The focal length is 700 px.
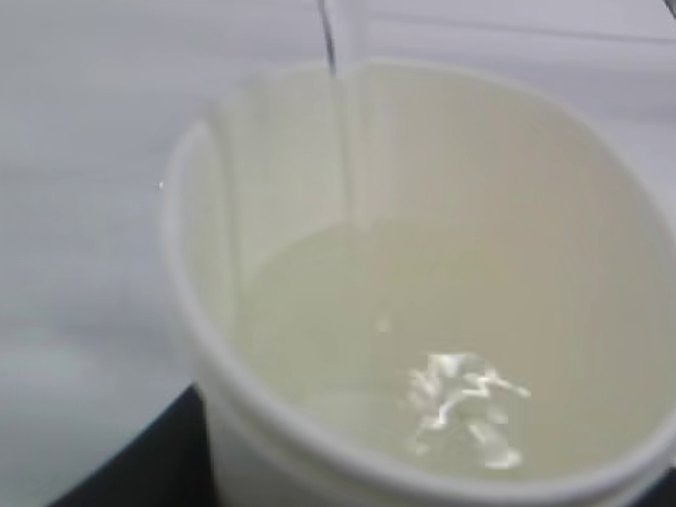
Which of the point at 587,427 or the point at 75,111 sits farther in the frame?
the point at 75,111

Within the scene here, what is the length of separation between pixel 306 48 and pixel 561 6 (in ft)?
0.499

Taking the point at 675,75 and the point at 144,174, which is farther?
the point at 675,75

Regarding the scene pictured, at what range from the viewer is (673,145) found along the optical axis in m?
0.294

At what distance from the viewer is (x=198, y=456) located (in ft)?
0.315

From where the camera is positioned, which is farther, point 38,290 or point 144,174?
point 144,174

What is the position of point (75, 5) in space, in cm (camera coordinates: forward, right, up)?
(36.0, -13.1, 12.4)

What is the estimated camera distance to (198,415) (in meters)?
0.102

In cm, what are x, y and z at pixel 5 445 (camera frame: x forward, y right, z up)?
(18.3, -8.3, -4.8)

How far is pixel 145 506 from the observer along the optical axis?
81 mm

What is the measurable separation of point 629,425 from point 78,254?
0.625ft

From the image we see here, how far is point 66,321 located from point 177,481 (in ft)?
0.458

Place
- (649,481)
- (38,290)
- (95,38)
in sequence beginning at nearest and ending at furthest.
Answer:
(649,481) < (38,290) < (95,38)

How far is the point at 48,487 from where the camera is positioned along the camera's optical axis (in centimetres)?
17.6

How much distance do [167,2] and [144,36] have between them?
3.8 cm

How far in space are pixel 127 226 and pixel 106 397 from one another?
0.070m

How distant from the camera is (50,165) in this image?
10.47 inches

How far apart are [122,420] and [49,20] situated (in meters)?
0.235

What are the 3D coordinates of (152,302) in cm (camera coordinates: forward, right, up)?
(22.0, -5.7, -1.5)

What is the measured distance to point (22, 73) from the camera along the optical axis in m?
0.311

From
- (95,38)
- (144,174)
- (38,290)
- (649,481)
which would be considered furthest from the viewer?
(95,38)

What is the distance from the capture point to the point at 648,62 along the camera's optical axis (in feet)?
1.134

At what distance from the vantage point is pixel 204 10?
363 mm
